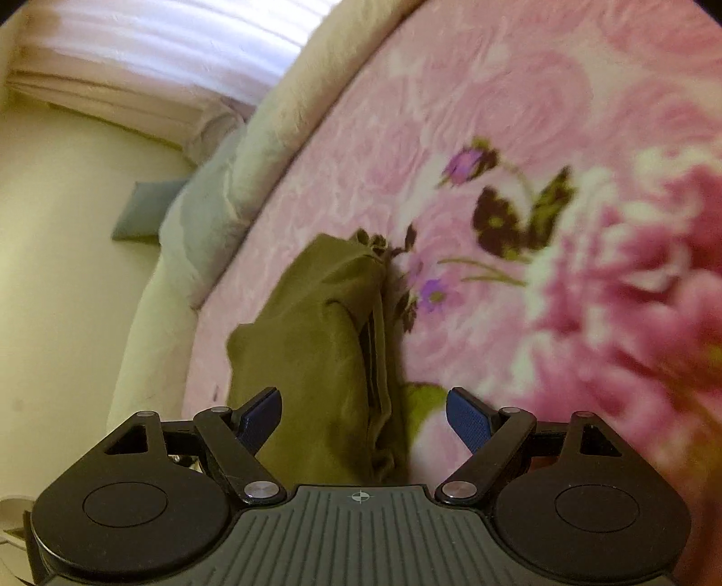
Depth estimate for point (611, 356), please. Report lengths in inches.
It's about 4.5 in away.
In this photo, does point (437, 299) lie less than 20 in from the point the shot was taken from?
Yes
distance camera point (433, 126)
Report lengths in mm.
288 mm.
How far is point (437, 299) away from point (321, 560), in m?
About 0.193 m apart.
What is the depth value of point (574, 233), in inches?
The camera is 5.6 in from point (574, 233).
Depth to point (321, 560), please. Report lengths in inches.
1.6 in or so.
